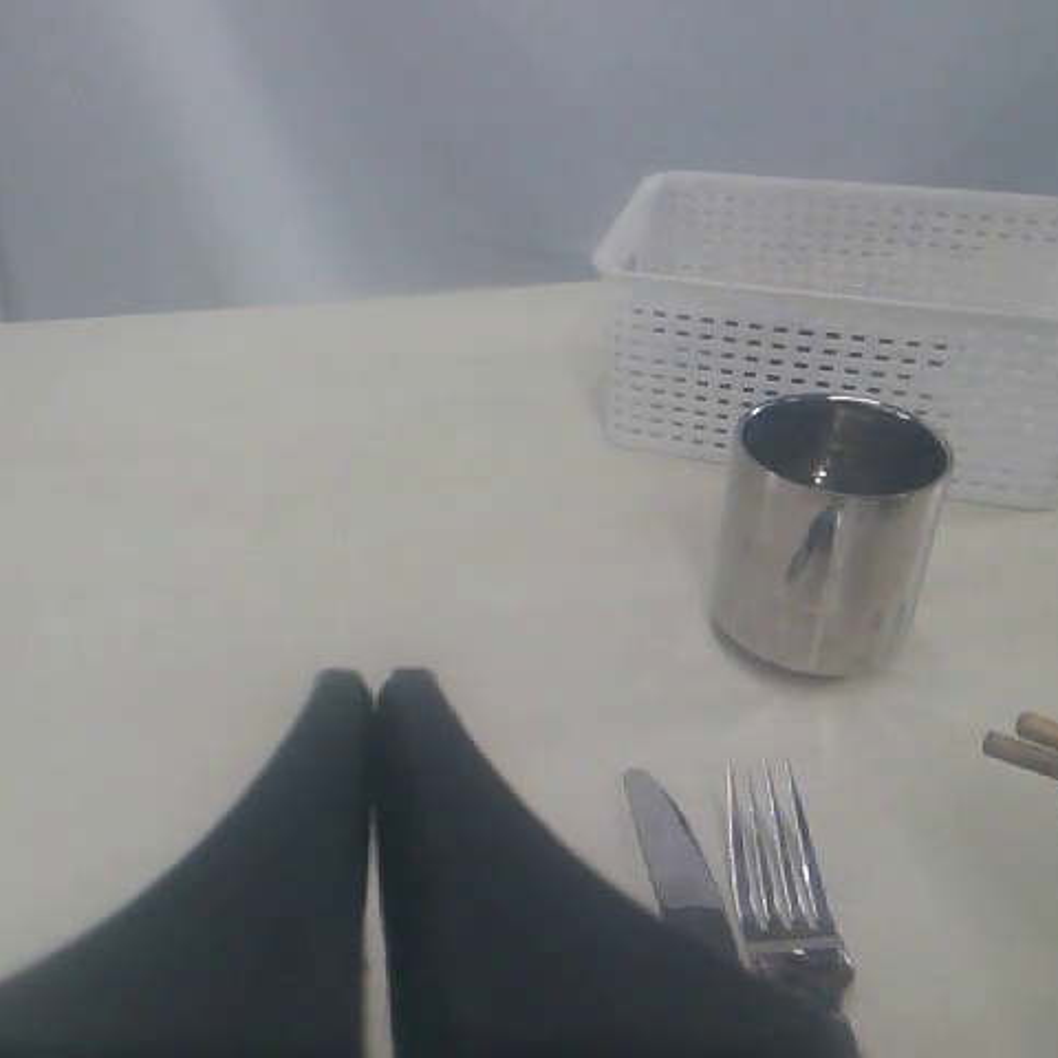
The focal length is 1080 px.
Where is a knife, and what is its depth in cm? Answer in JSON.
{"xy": [677, 847], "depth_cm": 32.3}
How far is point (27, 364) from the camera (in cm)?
64.1
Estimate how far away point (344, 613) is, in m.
0.430
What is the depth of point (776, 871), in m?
0.315
